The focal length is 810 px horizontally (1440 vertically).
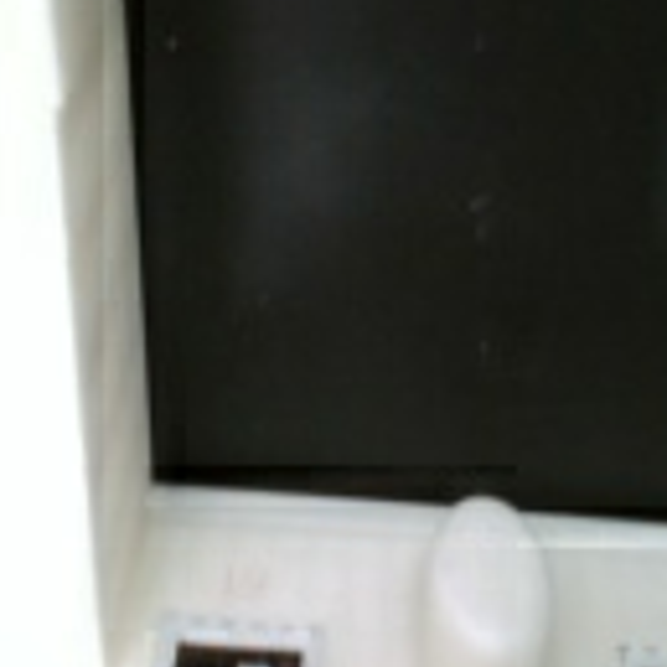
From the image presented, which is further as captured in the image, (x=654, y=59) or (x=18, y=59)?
(x=654, y=59)

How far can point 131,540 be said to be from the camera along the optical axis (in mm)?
139

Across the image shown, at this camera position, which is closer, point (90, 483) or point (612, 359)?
point (90, 483)

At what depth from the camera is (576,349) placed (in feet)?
0.453

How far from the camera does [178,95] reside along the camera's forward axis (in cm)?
12.9

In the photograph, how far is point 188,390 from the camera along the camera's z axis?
14.4cm

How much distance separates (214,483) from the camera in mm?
150

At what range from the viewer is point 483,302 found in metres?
0.136

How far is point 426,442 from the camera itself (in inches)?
5.71

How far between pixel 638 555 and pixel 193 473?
0.081 metres

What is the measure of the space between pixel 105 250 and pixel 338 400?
1.68 inches

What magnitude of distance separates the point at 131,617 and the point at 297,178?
4.6cm

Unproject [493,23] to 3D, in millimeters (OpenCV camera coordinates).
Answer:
(24, -26, 123)

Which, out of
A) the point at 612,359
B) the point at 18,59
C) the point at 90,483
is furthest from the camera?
the point at 612,359

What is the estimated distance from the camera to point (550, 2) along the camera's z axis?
0.398 feet

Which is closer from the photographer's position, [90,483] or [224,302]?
[90,483]

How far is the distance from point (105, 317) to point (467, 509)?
5.9 cm

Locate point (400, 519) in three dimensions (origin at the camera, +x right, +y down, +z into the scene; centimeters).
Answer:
(1.2, 1.9, 14.7)

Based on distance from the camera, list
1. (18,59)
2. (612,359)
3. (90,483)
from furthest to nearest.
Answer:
(612,359) > (90,483) > (18,59)

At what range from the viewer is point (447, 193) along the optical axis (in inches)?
5.16

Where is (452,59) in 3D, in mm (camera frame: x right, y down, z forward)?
(18, -24, 125)

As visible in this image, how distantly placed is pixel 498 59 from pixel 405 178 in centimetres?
1.8

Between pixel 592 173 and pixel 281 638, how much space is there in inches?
2.55
